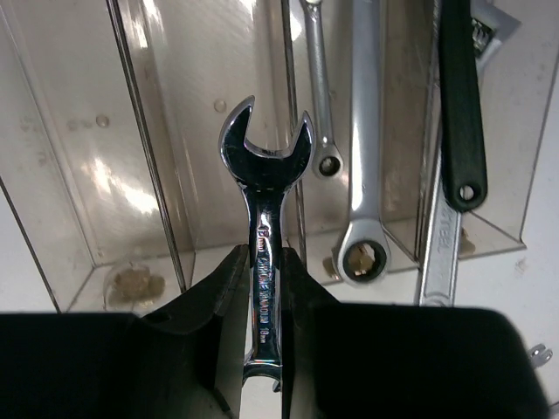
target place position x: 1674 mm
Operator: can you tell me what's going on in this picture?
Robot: a dark gripper is holding a shiny wrench over a clear divided tray that has more wrenches in it.
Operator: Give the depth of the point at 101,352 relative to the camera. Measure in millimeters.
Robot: About 32 mm.
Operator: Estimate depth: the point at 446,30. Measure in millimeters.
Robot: About 197 mm.
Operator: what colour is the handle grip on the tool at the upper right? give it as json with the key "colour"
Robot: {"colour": "black"}
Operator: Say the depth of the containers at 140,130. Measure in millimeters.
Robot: About 230 mm.
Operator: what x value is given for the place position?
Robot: the place position's x value is 1674 mm.
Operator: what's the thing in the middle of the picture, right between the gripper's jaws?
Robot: it's a shiny metal open-ended wrench.
